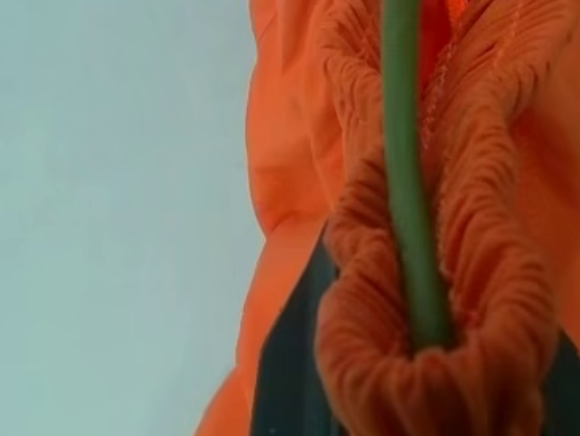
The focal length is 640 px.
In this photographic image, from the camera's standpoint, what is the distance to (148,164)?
0.28 meters

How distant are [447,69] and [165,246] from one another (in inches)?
7.86

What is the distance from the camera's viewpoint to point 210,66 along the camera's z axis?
10.79 inches

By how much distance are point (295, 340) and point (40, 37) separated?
30.4 cm

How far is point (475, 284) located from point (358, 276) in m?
0.01

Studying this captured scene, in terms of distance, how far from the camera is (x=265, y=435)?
0.211 ft

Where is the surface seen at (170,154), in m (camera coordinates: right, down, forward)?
(-0.051, -0.027, 0.271)

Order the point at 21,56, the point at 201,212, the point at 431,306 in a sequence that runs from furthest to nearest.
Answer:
the point at 21,56 → the point at 201,212 → the point at 431,306

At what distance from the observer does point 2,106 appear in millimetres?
321

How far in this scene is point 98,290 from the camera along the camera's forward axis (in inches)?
10.61

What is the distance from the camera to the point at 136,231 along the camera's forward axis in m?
0.27

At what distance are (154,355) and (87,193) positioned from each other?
0.266ft

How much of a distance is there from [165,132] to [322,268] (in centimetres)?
21.8

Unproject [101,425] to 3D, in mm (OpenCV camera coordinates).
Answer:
(-74, 81, 255)

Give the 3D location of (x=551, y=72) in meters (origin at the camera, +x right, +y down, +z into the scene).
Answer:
(0.032, -0.018, 0.074)

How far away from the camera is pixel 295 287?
7.0 cm

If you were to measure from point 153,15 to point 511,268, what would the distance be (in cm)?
27.1

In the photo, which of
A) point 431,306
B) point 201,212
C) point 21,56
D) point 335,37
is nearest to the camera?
point 431,306

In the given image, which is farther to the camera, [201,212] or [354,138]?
[201,212]

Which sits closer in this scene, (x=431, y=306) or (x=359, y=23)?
(x=431, y=306)

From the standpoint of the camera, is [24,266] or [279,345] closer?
[279,345]

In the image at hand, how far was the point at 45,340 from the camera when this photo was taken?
0.901 feet

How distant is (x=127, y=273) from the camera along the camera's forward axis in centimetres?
26.6
